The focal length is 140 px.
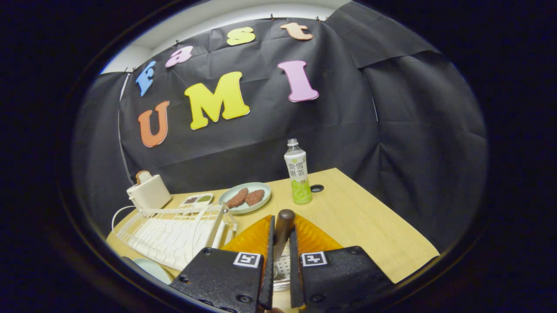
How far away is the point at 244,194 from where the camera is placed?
19.89 inches

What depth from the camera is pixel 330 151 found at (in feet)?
2.404

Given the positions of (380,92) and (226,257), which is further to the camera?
(380,92)

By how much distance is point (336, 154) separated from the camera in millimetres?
736

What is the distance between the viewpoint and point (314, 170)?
755 millimetres

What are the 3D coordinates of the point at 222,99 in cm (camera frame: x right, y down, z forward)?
(-32.1, -36.6, 63.1)

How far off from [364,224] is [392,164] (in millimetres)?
582

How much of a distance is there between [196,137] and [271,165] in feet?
1.502

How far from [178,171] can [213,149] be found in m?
0.304

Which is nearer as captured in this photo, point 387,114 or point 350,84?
point 387,114

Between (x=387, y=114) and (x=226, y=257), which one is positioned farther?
(x=387, y=114)

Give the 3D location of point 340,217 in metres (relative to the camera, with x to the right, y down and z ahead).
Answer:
(0.145, 0.165, 0.299)

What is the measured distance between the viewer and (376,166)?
0.734 meters

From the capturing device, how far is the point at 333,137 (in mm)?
715

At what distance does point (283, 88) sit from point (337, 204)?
656mm

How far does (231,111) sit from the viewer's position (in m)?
0.653

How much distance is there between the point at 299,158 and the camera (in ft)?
1.157
